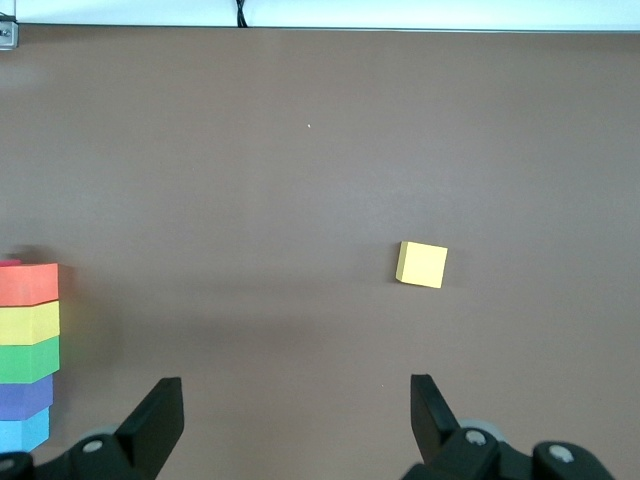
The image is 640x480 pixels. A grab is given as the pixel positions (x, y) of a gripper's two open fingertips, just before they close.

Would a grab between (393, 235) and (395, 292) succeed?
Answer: No

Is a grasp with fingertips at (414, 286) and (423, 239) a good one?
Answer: Yes

